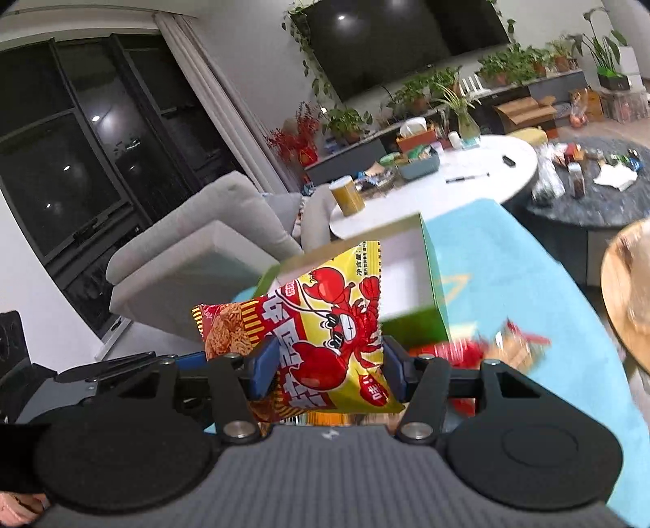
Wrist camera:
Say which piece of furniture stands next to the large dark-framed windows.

A grey sofa stands next to the large dark-framed windows.

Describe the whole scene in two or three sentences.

A black gripper holds a bright yellow and red snack packet in front of an open green box. Behind it is a living room with a grey sofa, cluttered tables, potted plants and a wall-mounted screen. Tall dark windows with a pale curtain are on the left.

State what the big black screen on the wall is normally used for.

Watching shows and videos

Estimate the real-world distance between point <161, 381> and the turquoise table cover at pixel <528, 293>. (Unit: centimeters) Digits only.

34.1

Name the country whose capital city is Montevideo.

Uruguay

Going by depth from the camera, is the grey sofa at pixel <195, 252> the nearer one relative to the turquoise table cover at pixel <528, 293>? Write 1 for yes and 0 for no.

0

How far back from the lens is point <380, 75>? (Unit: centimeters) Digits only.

202.6

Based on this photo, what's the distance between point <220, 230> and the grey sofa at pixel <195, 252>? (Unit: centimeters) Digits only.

7.0

